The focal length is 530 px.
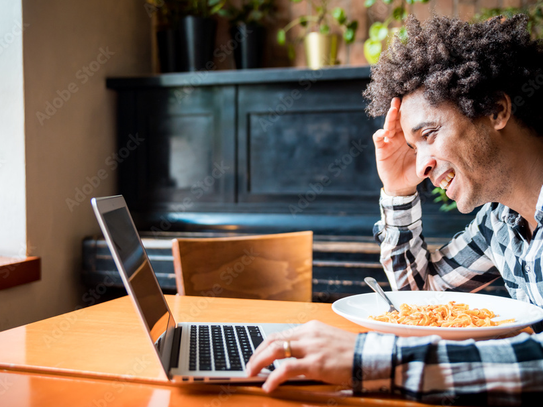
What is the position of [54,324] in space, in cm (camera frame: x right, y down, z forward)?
(-44, 25, 107)

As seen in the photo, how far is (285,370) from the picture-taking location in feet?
2.33

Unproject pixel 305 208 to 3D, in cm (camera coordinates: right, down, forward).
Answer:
(16, 2, 248)

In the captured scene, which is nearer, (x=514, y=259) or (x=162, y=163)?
(x=514, y=259)

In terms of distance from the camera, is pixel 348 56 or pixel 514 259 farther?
pixel 348 56

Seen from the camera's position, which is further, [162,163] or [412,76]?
[162,163]

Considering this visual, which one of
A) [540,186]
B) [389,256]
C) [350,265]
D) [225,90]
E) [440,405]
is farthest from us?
[225,90]

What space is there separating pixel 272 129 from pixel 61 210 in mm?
1028

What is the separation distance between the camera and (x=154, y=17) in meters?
3.00

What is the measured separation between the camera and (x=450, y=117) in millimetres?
1128

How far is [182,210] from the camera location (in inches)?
103

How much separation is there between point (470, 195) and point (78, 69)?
1.91 meters

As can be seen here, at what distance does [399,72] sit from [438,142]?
0.63ft

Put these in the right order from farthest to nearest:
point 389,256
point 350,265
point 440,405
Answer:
point 350,265, point 389,256, point 440,405

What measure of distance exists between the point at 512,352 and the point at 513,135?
1.91 feet

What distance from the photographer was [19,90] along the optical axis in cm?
207

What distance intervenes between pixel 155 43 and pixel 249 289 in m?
1.89

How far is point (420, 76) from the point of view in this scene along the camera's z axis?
3.86 feet

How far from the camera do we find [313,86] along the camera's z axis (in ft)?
7.97

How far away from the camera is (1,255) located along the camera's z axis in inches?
83.6

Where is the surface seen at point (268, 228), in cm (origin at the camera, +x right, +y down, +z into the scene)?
(-1, 11, 244)

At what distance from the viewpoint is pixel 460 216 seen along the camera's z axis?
229cm

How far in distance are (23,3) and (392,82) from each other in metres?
1.60
